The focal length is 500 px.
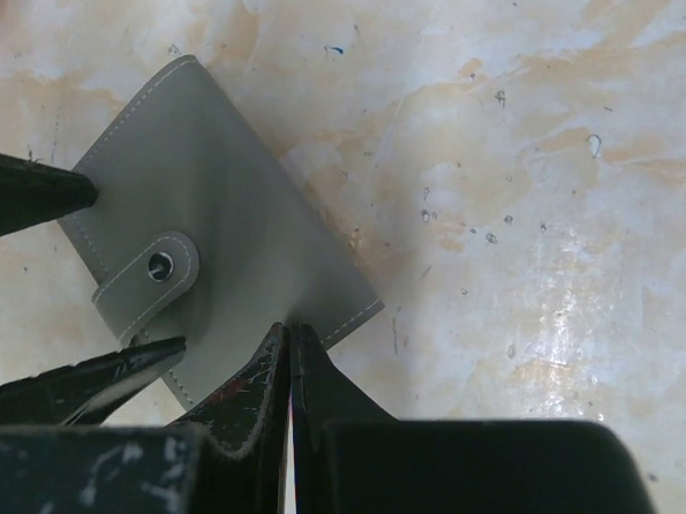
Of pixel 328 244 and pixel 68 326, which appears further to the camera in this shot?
pixel 68 326

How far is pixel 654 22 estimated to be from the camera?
0.481 ft

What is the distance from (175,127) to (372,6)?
0.244ft

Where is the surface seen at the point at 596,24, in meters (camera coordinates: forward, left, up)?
(0.149, -0.073, 0.067)

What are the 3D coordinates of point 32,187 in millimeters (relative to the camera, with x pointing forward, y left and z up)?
(141, 92, 21)

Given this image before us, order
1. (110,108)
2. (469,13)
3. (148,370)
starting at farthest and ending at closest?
(110,108) > (469,13) > (148,370)

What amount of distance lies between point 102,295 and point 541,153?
5.76 inches

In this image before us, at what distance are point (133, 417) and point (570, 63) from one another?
0.190m

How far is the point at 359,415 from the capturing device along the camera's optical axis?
0.081 m

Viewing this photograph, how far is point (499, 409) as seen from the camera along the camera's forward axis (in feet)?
0.522

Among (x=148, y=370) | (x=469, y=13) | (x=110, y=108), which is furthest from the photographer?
(x=110, y=108)

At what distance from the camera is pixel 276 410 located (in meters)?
0.087

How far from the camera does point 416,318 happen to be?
16.2 centimetres

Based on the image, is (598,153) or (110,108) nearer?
(598,153)

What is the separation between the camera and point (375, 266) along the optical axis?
0.164 metres

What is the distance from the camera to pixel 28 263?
0.615 ft

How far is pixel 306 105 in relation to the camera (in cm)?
16.5

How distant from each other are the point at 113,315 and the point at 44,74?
0.327 feet

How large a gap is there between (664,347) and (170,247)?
0.151m

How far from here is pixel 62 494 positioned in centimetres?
2.9

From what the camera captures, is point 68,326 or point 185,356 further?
point 68,326

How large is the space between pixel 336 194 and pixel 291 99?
0.115 ft

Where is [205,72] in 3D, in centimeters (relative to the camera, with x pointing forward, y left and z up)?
(16.3, 4.6, 6.1)
